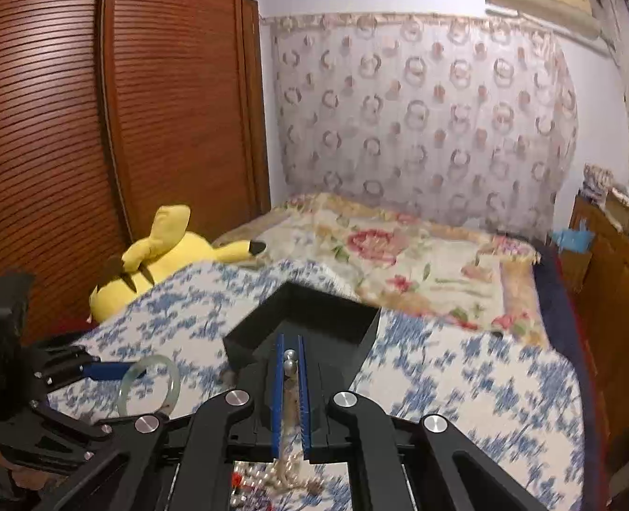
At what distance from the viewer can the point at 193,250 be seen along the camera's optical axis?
759 millimetres

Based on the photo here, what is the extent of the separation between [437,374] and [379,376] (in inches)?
2.83

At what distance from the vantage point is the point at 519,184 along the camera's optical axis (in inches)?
63.76

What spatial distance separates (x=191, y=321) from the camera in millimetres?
387

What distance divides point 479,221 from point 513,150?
59.9 cm

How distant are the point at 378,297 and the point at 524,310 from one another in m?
0.528

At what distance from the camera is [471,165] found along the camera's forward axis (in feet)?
5.748

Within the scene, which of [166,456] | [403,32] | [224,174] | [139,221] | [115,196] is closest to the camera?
[166,456]

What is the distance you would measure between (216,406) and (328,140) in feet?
7.450

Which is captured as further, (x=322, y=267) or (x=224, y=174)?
(x=224, y=174)

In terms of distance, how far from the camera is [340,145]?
83.37 inches

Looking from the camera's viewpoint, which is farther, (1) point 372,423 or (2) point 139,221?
(2) point 139,221

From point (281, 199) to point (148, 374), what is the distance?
232.6cm

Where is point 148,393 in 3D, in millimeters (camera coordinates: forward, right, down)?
(270, -192, 161)

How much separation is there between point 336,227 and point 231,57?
961 millimetres

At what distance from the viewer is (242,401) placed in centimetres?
7.4

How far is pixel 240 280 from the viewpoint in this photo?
18.81 inches

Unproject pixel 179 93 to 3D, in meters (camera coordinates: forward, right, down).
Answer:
(0.896, -0.499, -0.629)

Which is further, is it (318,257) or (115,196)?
(318,257)

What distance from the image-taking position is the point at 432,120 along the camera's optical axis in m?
1.746

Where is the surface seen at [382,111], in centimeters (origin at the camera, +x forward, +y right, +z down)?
(186.3, 50.5, -103.5)

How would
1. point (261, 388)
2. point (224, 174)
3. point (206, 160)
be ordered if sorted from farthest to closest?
point (224, 174), point (206, 160), point (261, 388)

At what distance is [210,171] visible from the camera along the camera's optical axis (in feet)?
3.806
